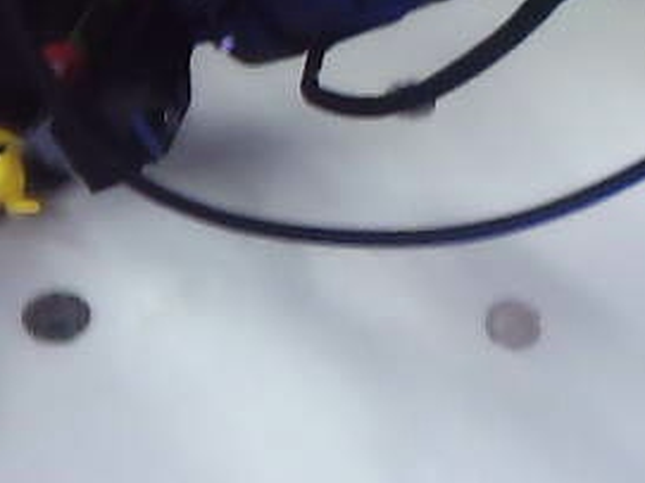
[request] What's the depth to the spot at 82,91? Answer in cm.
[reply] ~24.7 centimeters
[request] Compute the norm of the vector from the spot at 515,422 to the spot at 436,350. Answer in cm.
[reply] ~3.4 centimeters
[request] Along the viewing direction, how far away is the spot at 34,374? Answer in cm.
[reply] ~32.3 centimeters
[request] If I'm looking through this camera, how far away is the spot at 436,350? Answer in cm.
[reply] ~33.6 centimeters
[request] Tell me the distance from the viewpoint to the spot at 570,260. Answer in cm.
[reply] ~36.2 centimeters
